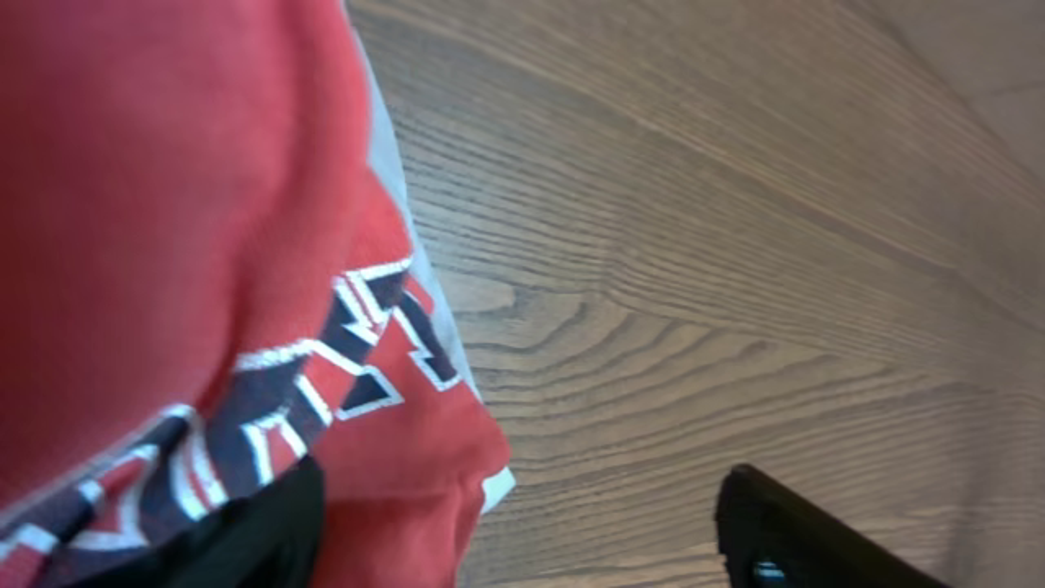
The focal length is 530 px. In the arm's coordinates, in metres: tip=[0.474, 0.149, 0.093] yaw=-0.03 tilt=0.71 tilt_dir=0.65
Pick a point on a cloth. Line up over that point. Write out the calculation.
Cloth: at (231, 342)
Going straight down, the gripper lands at: (367, 393)
Offset right in the picture ≈ -0.039 m
Offset up in the picture ≈ 0.018 m
Picture right, in the arm's axes = (cos(yaw), sin(yaw)) = (cos(-0.03), sin(-0.03)) = (1.000, -0.030)
Picture up, in the arm's axes = (-sin(yaw), cos(yaw)) = (0.030, 1.000)
Move = offset right × picture right + offset up × picture up = -0.039 × (1.000, -0.030) + 0.018 × (0.030, 1.000) = (-0.038, 0.019) m
New position = tip + move = (0.474, 0.149) + (-0.038, 0.019) = (0.436, 0.168) m
Distance to move = √((-0.038)² + 0.019²) = 0.042 m
Lined up before the move (within 0.02 m)? 0.042 ≥ 0.02, so no
